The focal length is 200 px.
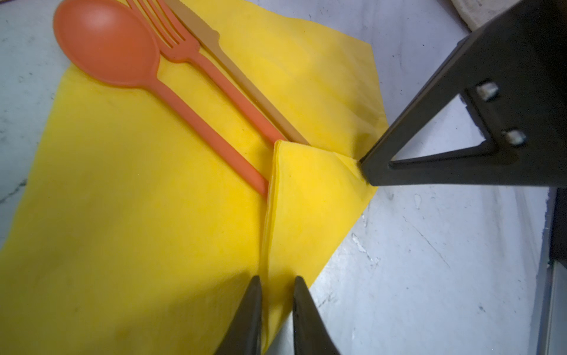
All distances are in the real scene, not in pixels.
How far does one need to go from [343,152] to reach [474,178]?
0.06 meters

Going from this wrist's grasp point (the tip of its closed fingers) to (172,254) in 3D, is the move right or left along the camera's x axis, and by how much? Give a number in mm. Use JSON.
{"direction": "left", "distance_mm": 48}

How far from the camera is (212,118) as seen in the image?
116 millimetres

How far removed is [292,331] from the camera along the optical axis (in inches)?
3.80

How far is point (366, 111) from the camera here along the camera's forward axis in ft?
0.49

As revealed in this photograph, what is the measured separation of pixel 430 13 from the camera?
0.22 meters

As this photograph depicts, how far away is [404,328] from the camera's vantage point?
11.3cm

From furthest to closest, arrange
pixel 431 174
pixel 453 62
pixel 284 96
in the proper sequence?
pixel 284 96, pixel 431 174, pixel 453 62

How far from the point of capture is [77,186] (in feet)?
0.30

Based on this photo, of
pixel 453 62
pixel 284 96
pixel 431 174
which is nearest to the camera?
pixel 453 62

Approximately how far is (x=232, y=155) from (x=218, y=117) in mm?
25

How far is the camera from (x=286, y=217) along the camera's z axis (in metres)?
0.10

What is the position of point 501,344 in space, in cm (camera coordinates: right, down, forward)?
(14.1, 10.0, 12.6)

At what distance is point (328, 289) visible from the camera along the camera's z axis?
0.11 metres

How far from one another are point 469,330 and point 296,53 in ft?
0.67

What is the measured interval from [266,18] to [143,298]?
0.18 metres

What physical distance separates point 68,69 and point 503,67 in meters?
0.20

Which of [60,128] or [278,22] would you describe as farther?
[278,22]

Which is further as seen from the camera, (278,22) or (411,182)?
(278,22)

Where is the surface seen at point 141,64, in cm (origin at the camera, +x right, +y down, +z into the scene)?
(-7.3, -5.5, 10.7)

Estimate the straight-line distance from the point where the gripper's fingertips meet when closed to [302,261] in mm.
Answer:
18

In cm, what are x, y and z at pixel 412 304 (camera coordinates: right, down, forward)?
(8.0, 7.2, 11.8)

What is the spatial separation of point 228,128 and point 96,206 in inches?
2.77

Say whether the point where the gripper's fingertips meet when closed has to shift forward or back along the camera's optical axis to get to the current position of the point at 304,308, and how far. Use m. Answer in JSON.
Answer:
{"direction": "back", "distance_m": 0.022}

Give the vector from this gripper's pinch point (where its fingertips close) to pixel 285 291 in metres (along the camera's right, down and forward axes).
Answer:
(0.004, 0.001, 0.001)

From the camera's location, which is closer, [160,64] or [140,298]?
[140,298]

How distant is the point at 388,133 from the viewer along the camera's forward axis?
0.365 feet
